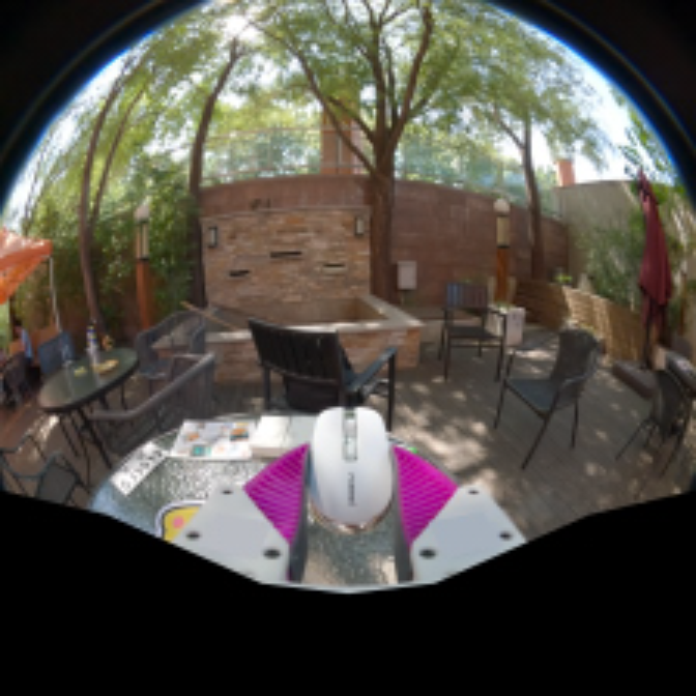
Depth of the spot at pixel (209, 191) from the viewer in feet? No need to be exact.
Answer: I'd say 11 feet.
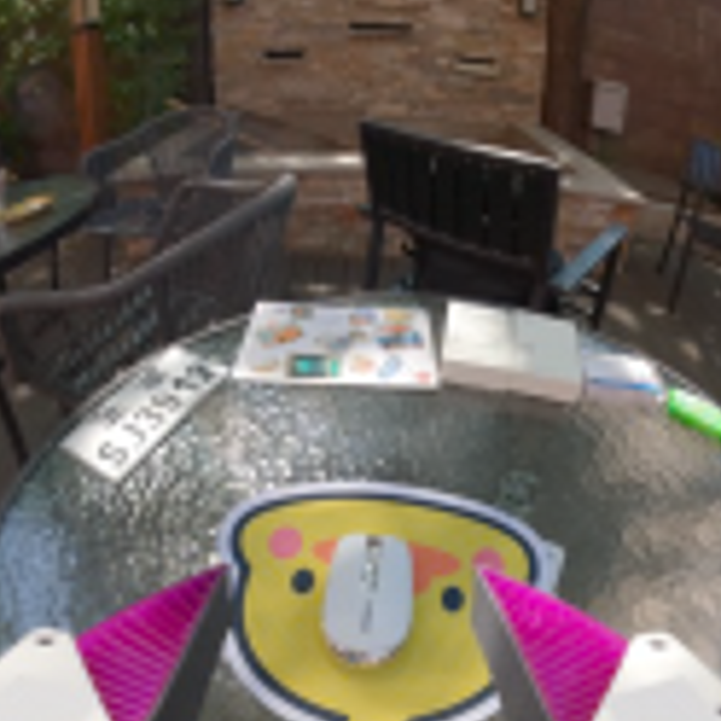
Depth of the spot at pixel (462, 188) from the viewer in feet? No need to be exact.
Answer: I'd say 3 feet.
